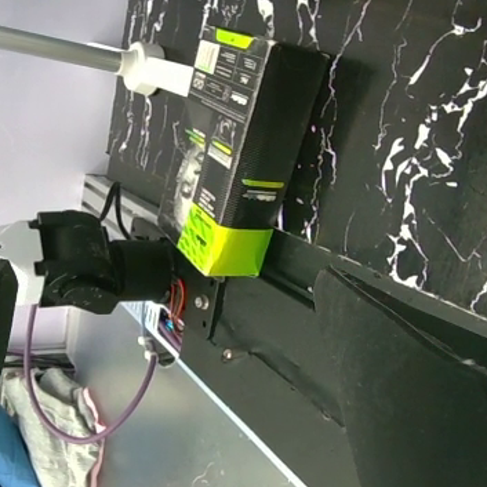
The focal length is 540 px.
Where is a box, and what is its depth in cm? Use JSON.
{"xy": [253, 86], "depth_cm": 37.6}
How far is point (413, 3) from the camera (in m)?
0.327
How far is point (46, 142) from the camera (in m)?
0.788
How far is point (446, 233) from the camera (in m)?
0.299
